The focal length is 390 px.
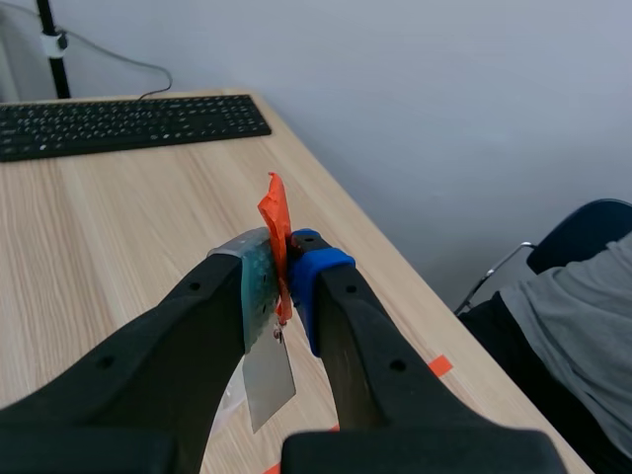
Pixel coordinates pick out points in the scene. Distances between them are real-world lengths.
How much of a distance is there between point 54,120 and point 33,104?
0.052m

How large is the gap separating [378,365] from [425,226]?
976 millimetres

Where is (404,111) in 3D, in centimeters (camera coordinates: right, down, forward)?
(17.2, -25.8, 80.3)

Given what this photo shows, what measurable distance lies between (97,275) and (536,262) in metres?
0.844

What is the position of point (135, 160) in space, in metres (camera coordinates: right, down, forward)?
(-0.282, -0.113, 0.583)

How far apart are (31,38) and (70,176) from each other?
431mm

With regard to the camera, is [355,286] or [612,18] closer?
[355,286]

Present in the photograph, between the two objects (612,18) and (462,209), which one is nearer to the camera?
(612,18)

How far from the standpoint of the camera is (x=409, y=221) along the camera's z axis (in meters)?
1.003

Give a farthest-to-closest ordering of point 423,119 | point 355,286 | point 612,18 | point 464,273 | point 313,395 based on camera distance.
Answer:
1. point 464,273
2. point 423,119
3. point 612,18
4. point 313,395
5. point 355,286

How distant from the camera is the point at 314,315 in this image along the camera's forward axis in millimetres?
107

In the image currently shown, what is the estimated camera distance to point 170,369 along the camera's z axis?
7.2cm

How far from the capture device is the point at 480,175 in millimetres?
877

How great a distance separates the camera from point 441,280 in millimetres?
1129

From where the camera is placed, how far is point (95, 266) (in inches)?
17.68

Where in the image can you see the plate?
(268, 380)

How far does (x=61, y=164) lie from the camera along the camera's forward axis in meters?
0.539

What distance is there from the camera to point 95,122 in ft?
1.951
